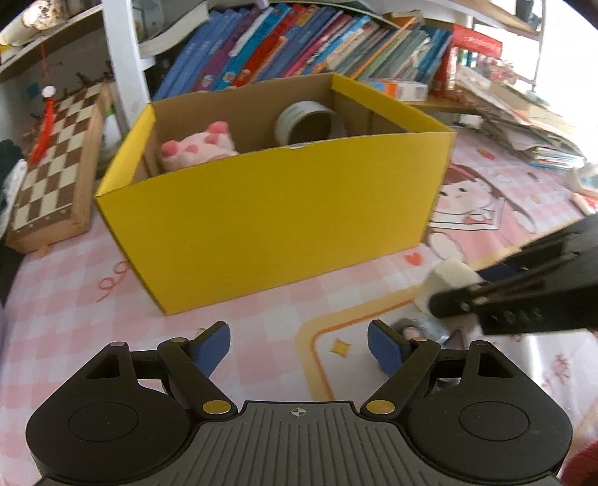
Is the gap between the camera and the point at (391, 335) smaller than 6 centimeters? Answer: no
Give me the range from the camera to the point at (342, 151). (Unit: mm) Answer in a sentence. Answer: Looking through the camera, the point at (342, 151) is about 150 millimeters away.
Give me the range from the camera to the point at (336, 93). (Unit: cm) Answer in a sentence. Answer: The camera sees the point at (336, 93) at a depth of 30.8 centimeters.
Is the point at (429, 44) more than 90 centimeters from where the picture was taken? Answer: no
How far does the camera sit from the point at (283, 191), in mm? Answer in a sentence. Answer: The camera is separated from the point at (283, 191) by 158 millimeters.
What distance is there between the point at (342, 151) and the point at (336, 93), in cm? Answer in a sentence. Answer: The vector from the point at (342, 151) to the point at (336, 93) has a length of 21.7 centimeters.
